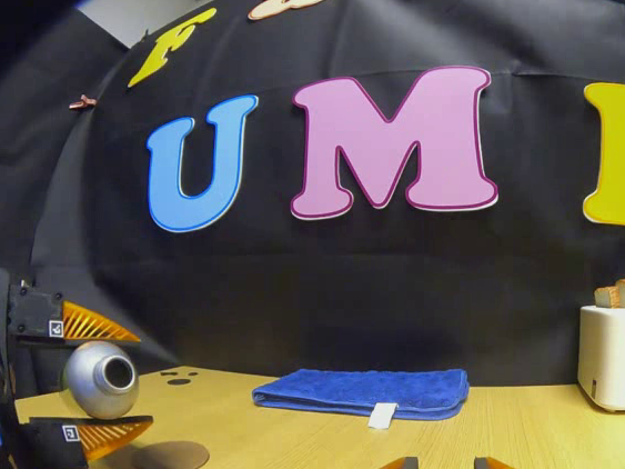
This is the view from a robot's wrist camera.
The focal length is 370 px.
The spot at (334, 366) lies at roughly 69.5 cm from the camera.
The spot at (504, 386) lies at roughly 54.3 cm from the camera.
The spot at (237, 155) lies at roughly 78.3 cm from the camera.
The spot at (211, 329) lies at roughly 83.0 cm from the camera.
